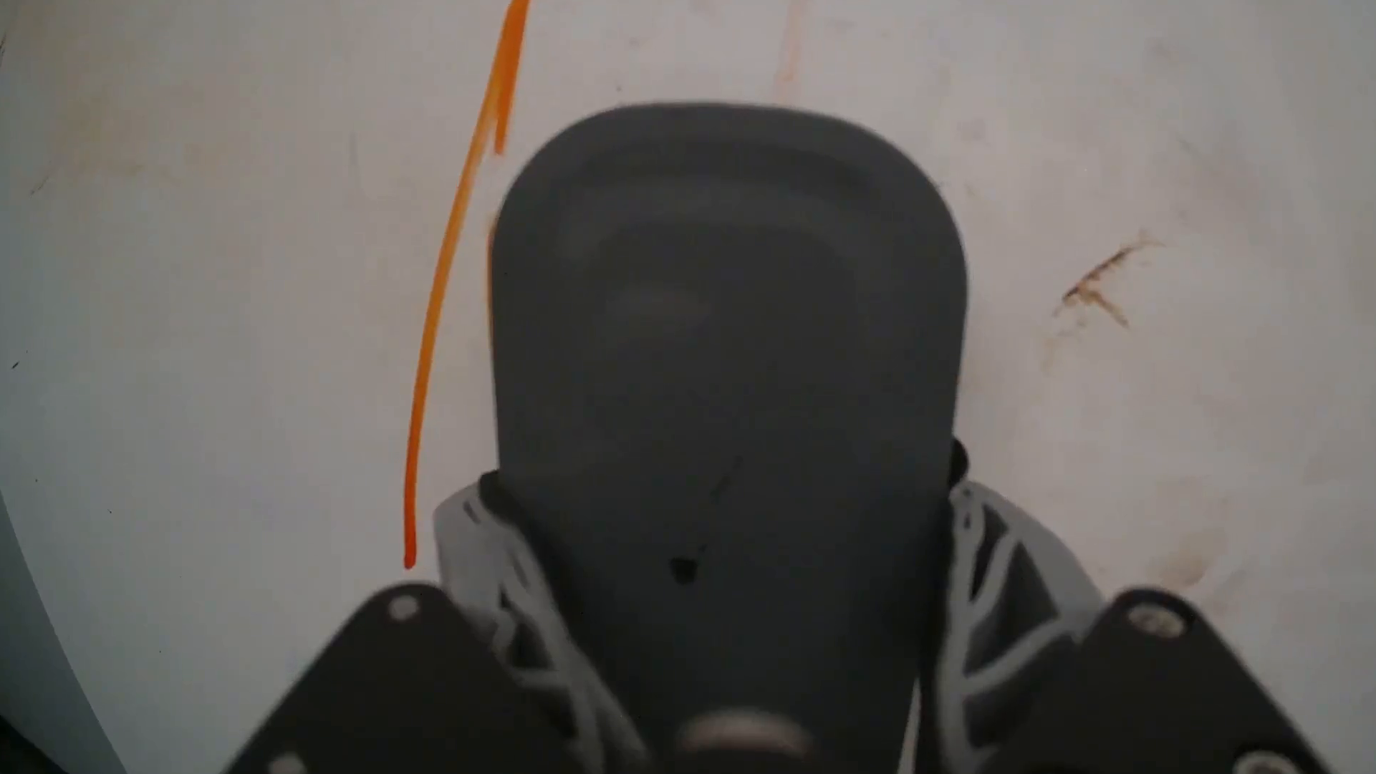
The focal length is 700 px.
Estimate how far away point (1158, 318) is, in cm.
9.5
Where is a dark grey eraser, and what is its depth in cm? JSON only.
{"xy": [725, 335], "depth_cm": 8.6}
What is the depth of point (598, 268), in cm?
8.7
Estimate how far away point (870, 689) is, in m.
0.10
